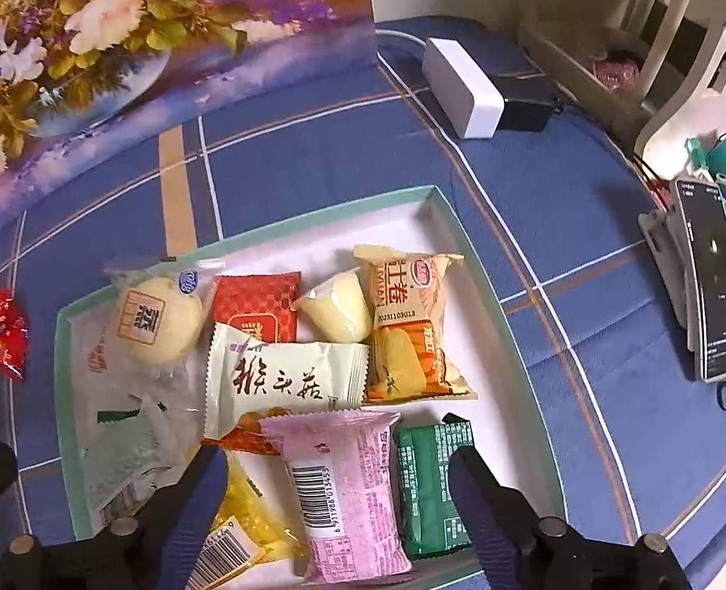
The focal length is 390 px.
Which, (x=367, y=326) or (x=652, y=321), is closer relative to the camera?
(x=367, y=326)

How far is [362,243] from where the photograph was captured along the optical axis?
264 mm

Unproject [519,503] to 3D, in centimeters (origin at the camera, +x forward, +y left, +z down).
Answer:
(7.4, -3.7, 4.6)

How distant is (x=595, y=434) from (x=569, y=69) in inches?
17.15

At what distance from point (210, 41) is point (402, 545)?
41.6 centimetres

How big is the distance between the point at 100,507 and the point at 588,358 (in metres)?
0.315

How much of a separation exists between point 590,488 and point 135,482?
268 mm

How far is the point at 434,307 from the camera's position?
7.84 inches

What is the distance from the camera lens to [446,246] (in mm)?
258

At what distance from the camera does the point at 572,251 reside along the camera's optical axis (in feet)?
0.865

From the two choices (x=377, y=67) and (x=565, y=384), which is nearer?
(x=565, y=384)

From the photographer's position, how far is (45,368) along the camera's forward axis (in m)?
0.233

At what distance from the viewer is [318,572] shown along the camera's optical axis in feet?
0.501

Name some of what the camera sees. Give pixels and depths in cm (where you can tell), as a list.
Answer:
- stand (670, 259)
- pink packet (347, 493): 15.5 cm
- white box (466, 89): 27.8 cm
- dark green packet (429, 482): 17.6 cm

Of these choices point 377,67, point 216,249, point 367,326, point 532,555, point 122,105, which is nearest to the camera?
point 532,555

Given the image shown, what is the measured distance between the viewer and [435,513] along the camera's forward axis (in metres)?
0.169

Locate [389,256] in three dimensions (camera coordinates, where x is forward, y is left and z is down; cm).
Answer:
(23.3, -1.6, -2.3)

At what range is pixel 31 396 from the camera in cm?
22.2
